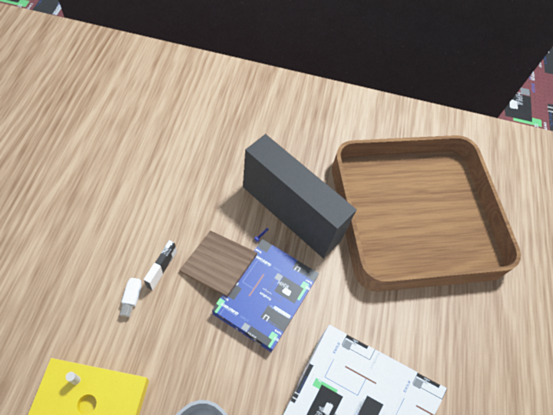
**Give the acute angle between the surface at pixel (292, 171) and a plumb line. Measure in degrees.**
90 degrees

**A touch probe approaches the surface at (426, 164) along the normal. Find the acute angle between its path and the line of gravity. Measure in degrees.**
0 degrees

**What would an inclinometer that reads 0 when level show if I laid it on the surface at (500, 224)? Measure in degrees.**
90 degrees

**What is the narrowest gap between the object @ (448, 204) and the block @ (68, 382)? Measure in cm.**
29.2 cm

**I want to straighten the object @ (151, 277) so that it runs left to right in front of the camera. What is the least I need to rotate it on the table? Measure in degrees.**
65 degrees

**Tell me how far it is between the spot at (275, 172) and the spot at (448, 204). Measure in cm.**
28.5 cm

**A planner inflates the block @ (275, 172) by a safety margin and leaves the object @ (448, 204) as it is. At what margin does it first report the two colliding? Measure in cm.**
0.9 cm

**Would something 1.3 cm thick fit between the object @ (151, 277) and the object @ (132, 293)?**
No

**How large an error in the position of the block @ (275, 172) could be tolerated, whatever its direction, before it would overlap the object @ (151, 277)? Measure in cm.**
13.6 cm

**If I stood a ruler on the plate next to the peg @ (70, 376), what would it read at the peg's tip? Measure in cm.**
2.3 cm

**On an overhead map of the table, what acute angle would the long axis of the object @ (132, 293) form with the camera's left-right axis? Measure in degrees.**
82 degrees

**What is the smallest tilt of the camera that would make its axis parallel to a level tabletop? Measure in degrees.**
60 degrees

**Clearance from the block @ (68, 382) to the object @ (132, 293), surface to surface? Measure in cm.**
6.6 cm

